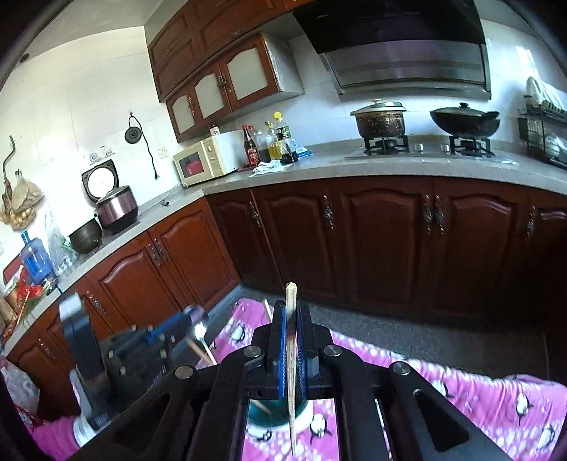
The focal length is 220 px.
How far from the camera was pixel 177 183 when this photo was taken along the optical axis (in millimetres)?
1649

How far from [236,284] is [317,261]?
72.8 centimetres

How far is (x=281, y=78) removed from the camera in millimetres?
990

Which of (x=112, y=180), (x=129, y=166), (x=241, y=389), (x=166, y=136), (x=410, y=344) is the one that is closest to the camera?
(x=241, y=389)

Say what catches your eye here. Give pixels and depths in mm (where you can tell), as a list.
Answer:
- teal-lined cup (277, 413): 254 mm
- wooden chopstick (291, 355)

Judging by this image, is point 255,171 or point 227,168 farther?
point 227,168

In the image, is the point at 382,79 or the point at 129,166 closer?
the point at 382,79

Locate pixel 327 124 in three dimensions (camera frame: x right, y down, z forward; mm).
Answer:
(266, -665, 1239)

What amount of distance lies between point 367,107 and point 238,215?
0.849 metres

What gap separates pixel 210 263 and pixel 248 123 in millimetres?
1059

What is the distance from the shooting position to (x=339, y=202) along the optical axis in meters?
0.841

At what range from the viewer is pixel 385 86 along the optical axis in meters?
0.897

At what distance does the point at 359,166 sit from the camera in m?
0.711

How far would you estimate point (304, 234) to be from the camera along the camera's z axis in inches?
40.31

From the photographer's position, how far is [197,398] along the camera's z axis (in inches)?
2.21

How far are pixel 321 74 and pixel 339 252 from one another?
1059mm

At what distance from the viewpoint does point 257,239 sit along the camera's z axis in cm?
121.7

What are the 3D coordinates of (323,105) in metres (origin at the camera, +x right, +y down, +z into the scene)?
(0.242, -0.774, 1.182)
